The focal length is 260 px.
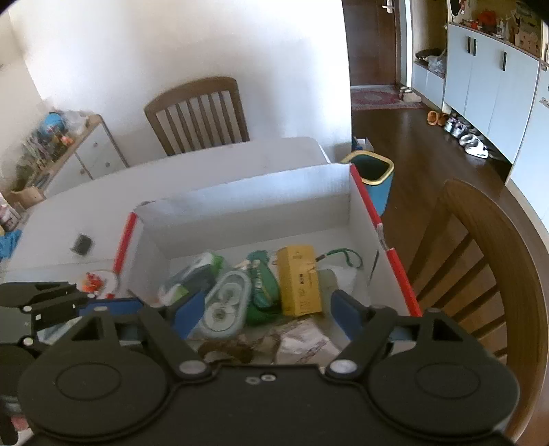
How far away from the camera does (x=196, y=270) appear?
0.935 feet

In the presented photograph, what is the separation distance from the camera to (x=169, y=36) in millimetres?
811

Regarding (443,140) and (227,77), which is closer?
(227,77)

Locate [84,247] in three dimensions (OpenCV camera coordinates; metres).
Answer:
(-0.379, 0.026, 0.427)

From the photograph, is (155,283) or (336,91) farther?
(336,91)

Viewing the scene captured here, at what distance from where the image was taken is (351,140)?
1348 millimetres

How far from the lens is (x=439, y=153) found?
5.091 ft

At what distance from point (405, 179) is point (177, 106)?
53.98 inches

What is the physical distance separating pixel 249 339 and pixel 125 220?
1.232ft

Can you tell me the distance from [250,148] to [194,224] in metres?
0.272

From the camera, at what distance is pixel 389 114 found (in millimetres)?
1984

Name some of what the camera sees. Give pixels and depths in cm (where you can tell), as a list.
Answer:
- yellow carton (299, 281): 24.7 cm
- oval case (225, 305): 26.0 cm
- blue bin (372, 182)

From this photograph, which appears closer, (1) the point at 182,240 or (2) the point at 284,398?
(2) the point at 284,398

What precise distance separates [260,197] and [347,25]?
271.0cm

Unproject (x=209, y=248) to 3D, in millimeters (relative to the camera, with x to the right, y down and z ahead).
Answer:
(-86, 19, 362)

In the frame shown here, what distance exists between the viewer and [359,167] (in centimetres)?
121.1

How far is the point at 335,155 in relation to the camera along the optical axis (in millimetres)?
1364

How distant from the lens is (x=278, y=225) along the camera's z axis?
13.40 inches
